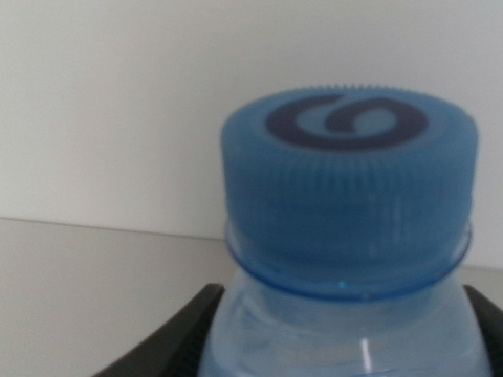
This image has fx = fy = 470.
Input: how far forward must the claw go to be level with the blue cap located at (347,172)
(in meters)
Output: 0.225 m or so.
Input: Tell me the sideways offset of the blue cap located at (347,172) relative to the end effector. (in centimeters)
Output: 1.7 cm right or so.
